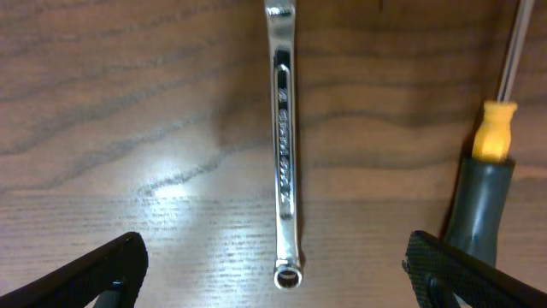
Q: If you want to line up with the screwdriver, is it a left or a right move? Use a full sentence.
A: In the photo, the screwdriver is found to the right of the gripper.
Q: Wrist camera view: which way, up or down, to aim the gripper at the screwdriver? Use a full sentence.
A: Judging by the wrist camera, the tool tip reaches alignment with the screwdriver by moving up.
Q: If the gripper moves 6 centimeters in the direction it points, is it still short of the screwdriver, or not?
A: No
